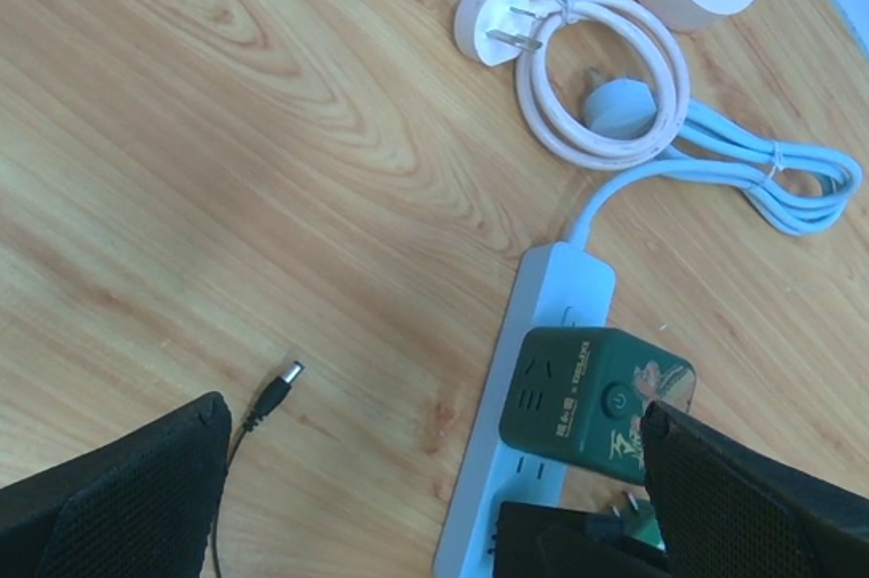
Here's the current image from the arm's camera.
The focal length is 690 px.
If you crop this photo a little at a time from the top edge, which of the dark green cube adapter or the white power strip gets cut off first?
the white power strip
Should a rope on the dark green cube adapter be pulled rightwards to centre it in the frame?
no
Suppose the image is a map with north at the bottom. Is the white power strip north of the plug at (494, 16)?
yes
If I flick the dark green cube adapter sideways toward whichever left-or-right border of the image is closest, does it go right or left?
right
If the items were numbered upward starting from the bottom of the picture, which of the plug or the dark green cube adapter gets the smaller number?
the dark green cube adapter
